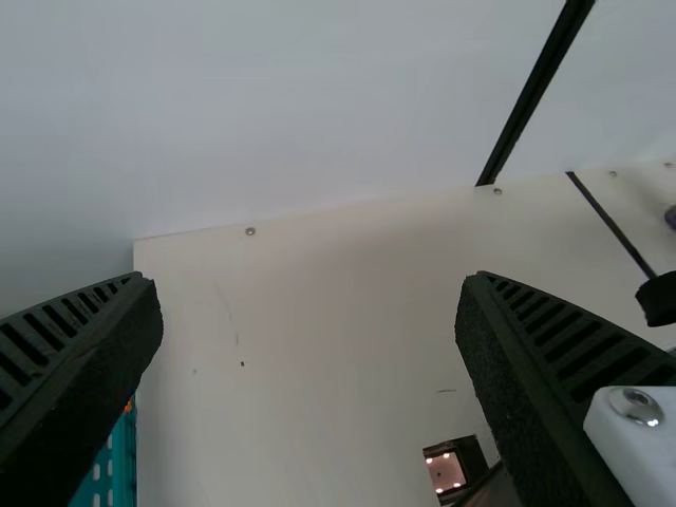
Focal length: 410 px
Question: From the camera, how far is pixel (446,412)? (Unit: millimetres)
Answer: 516 mm

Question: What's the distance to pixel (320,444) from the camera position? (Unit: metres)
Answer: 0.487 m

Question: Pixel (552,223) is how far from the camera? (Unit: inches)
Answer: 28.0 in

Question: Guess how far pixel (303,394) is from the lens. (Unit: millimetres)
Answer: 518 mm

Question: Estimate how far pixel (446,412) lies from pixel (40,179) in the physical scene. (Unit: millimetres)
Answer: 574 mm

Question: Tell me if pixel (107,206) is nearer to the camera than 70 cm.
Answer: yes

